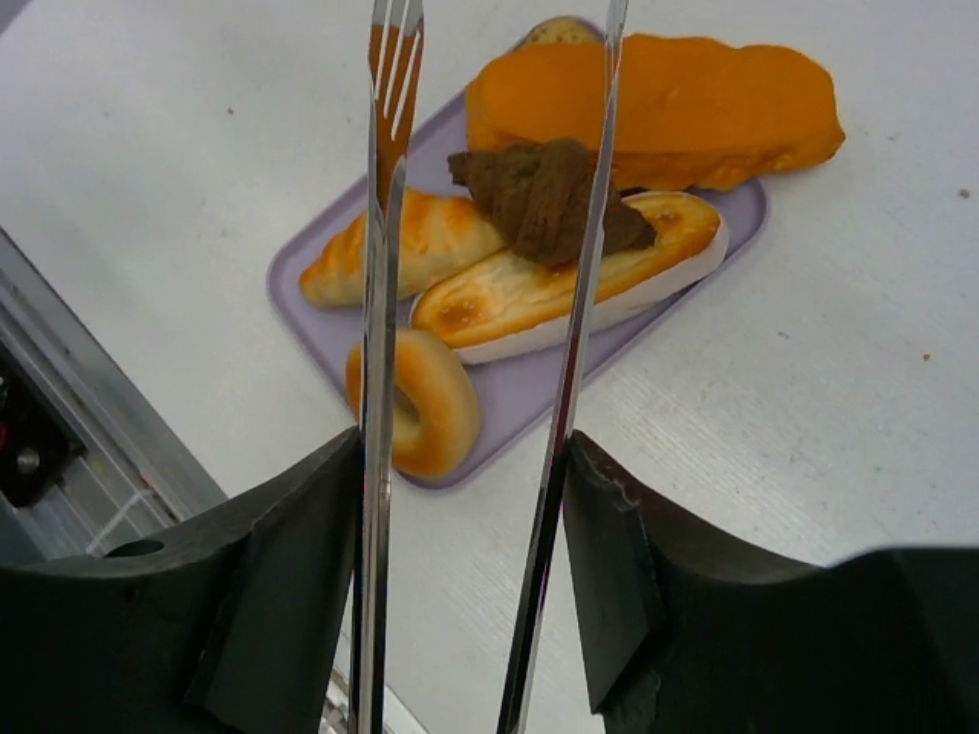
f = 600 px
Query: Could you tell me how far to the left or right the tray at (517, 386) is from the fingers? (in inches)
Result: Right: 0.9 inches
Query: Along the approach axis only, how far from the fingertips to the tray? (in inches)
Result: ~6.6 inches
